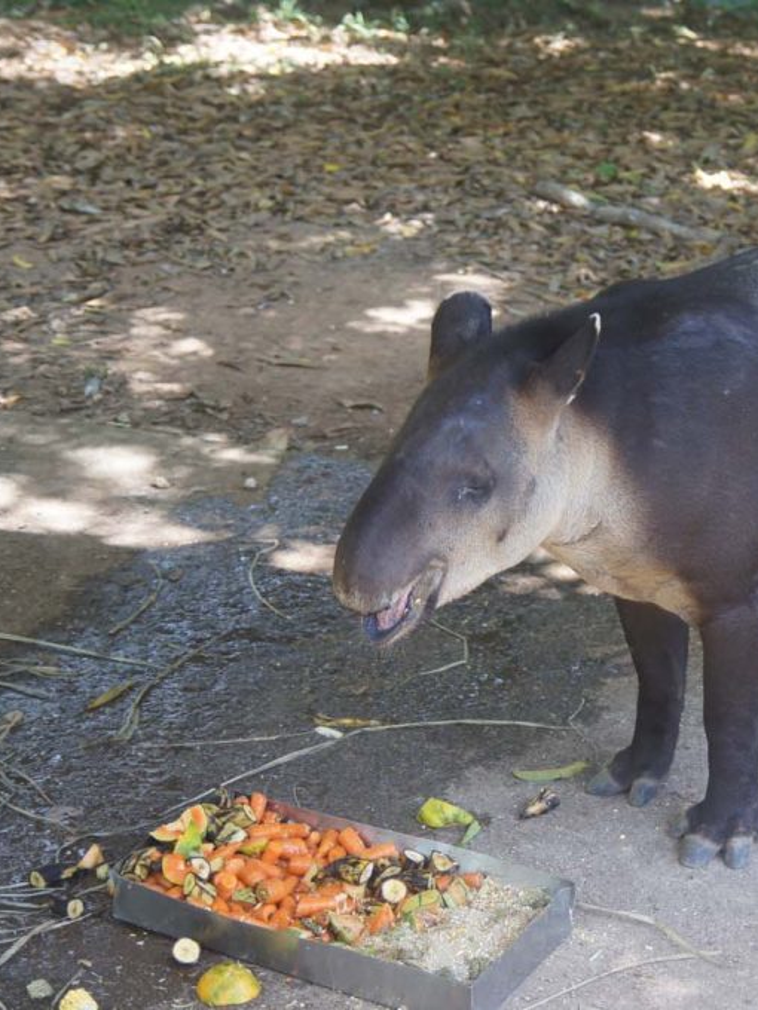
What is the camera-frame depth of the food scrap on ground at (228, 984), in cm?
432.4
